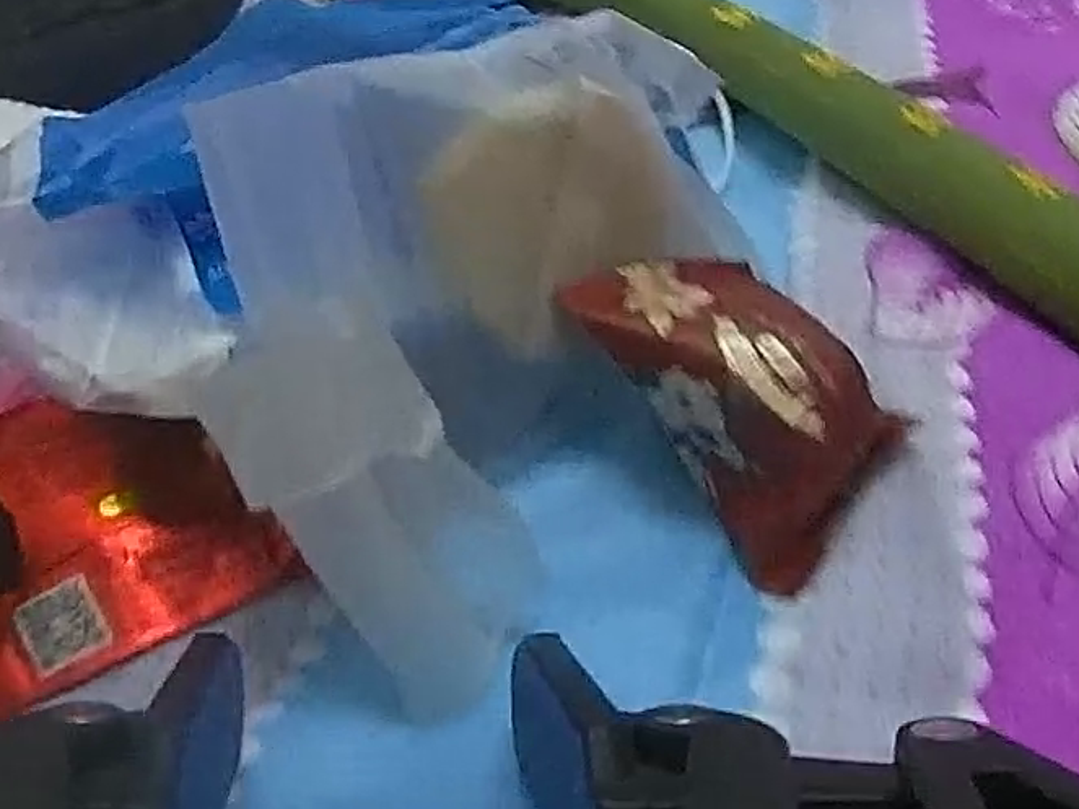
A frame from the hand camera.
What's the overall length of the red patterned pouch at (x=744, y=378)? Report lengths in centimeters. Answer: It's about 5.9 centimeters long.
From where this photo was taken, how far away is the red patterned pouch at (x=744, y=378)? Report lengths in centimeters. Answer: Approximately 19.8 centimeters.
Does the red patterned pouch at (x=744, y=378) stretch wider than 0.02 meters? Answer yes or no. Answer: yes
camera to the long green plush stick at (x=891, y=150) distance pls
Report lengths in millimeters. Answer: Close to 276 millimeters.
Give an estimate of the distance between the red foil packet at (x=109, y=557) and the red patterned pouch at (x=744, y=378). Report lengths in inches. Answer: Close to 4.5 inches.
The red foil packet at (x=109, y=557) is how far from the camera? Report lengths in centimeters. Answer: I'd estimate 21.0 centimeters.
